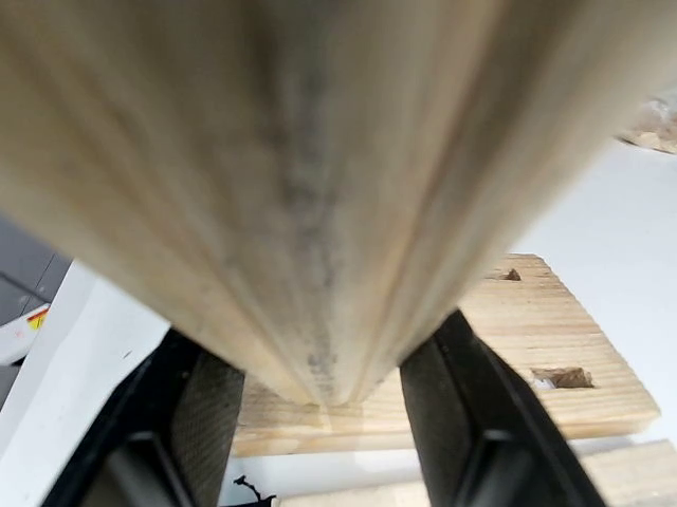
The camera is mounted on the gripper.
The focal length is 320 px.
So how far is the point at (x=47, y=353) from the point at (x=279, y=275), in cm?
=> 21.1 centimeters
So how far is the point at (x=88, y=296) from the point at (x=490, y=123), in cm?
=> 25.7 centimeters
So how far is the point at (x=136, y=156) from the point at (x=291, y=467), in cm?
=> 14.2 centimeters
Between the point at (x=291, y=467) and the point at (x=88, y=296), which is at greater depth?
=> the point at (x=88, y=296)
In terms of distance to the camera, which is greater: the point at (x=47, y=353) or the point at (x=279, y=275)?
=> the point at (x=47, y=353)
how far away is the point at (x=490, y=123) from the camera in this shot
Measure in cm.
=> 3.7 centimeters
Which is closer to the camera if you compare the point at (x=234, y=428) and the point at (x=136, y=156)?
=> the point at (x=136, y=156)
